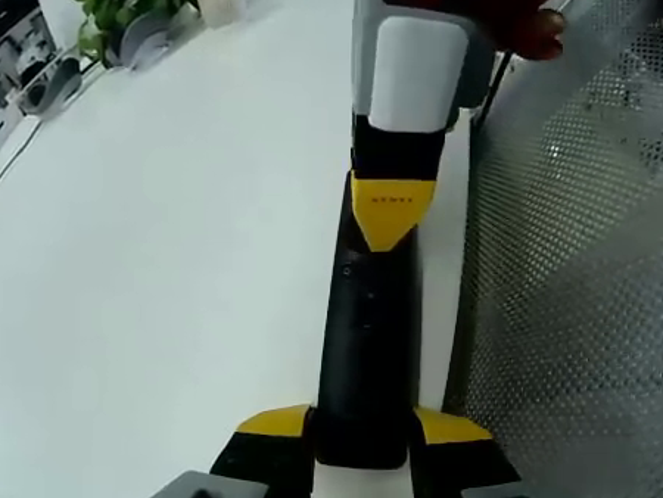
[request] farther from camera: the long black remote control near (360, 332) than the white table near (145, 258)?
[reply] no
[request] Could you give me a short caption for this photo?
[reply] Grippers and a long black object
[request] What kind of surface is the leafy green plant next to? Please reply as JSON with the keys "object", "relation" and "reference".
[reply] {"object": "leafy green plant", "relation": "next to", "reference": "white surface"}
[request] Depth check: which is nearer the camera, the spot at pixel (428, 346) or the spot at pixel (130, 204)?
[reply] spot at pixel (428, 346)
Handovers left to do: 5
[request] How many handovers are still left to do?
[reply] There are 5 handovers left to do.
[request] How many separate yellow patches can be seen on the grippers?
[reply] There are three yellow patches.
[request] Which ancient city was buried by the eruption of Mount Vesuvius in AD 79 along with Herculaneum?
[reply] Pompeii
